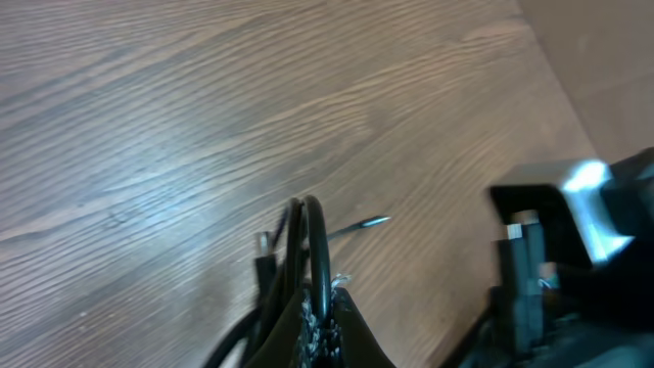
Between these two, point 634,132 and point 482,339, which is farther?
point 634,132

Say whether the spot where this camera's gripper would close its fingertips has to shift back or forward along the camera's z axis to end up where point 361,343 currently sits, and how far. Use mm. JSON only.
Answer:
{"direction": "back", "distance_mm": 34}

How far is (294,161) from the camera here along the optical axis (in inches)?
14.95

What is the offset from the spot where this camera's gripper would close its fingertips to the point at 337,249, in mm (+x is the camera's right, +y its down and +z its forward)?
(12, 41, 286)

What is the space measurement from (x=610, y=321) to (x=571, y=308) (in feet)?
0.049

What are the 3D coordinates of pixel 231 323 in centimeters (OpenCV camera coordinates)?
(-9.2, 13.1, 31.3)

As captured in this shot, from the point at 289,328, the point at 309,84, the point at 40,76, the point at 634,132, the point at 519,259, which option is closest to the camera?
the point at 289,328

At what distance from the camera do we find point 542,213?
0.143 meters

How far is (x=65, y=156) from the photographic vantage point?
0.917 feet

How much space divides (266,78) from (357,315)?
1.166 ft

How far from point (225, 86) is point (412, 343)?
0.371 m

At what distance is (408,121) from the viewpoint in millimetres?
478

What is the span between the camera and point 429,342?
41.4 centimetres

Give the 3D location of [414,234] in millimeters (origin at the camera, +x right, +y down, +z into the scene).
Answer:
(114, 66, 439)

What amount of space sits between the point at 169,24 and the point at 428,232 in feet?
1.302

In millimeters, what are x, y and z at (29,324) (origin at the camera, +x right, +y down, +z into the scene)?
(-225, 105, 247)

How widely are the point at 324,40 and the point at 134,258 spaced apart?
0.337m

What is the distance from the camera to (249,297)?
1.068 ft

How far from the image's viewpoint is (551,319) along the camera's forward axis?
14.3cm

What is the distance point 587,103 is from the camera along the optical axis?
0.714 m

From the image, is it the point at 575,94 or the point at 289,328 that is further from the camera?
the point at 575,94

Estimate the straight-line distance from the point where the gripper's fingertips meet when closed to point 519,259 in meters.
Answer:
0.105

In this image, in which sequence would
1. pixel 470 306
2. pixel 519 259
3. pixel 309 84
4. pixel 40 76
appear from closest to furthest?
1. pixel 519 259
2. pixel 40 76
3. pixel 309 84
4. pixel 470 306

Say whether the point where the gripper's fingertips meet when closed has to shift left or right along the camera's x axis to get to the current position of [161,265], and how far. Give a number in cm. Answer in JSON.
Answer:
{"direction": "left", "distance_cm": 14.8}

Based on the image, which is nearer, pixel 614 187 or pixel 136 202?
pixel 614 187

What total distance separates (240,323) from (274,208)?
118 millimetres

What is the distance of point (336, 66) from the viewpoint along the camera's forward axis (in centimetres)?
43.8
